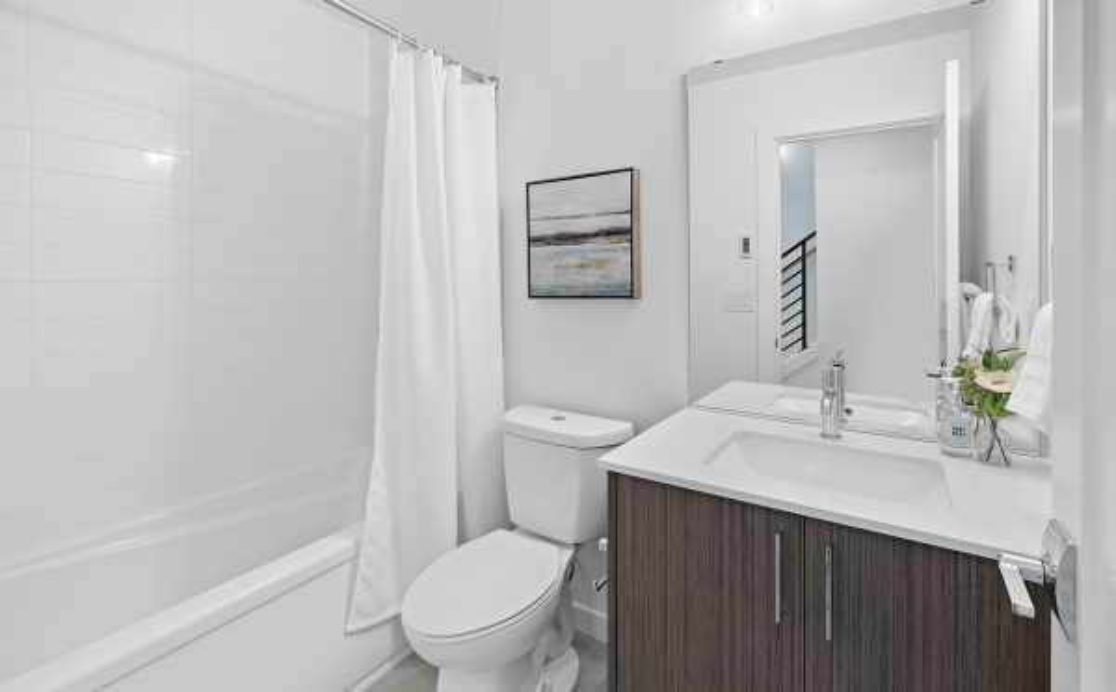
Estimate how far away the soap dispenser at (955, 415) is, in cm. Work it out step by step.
Edge pixels: (955, 376), (954, 455)
Real size ~ 18.9 cm
Size in pixels = sqrt((955 - 954)**2 + (455 - 376)**2) = 79 px
Focal length ~ 550 px
Distance from the camera = focal length * real size / size in pixels = 550 * 18.9 / 79 = 131.6 cm
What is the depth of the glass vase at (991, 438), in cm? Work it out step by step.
Edge pixels: (993, 417), (993, 463)
Real size ~ 10.9 cm
Size in pixels = 463 - 417 = 46 px
Distance from the camera = focal length * real size / size in pixels = 550 * 10.9 / 46 = 130.3 cm
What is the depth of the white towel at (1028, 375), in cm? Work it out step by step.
Edge pixels: (1048, 302), (1039, 431)
Real size ~ 23.6 cm
Size in pixels = sqrt((1048 - 1039)**2 + (431 - 302)**2) = 129 px
Distance from the camera = focal length * real size / size in pixels = 550 * 23.6 / 129 = 100.6 cm
